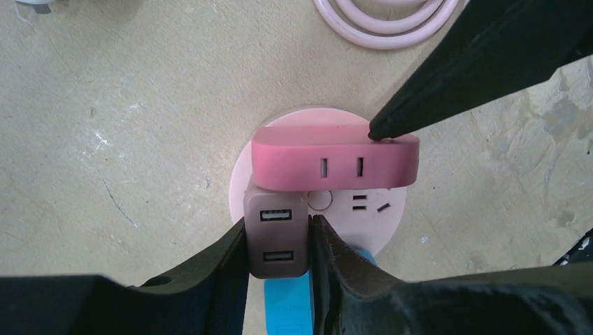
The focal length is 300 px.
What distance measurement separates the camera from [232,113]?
0.18 m

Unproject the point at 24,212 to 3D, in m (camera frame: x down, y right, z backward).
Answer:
(0.026, -0.170, -0.183)

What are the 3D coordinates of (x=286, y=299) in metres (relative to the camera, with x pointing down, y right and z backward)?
(0.070, -0.008, -0.161)

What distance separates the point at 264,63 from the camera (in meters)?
0.17

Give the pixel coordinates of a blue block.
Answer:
[287, 307]

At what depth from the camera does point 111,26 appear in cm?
16.3

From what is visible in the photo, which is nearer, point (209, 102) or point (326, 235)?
point (326, 235)

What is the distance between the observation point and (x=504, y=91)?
87 mm

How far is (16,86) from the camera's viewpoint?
0.545ft

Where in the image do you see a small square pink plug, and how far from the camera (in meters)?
[276,239], 0.121 meters

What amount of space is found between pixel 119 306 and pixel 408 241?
7.92 inches

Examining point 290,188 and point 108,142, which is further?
point 108,142

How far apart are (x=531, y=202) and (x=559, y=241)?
0.141ft

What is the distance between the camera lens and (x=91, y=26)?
6.40 inches

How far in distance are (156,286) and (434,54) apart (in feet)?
0.28

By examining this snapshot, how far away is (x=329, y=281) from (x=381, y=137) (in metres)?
0.05

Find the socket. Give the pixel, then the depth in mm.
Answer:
[381, 220], 172 mm

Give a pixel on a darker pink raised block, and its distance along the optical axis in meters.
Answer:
[334, 160], 0.103 meters

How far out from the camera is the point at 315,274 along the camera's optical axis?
12.6 centimetres

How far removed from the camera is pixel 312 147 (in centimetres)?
10.2

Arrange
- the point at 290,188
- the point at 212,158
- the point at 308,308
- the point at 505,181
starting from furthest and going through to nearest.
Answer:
the point at 505,181
the point at 212,158
the point at 308,308
the point at 290,188
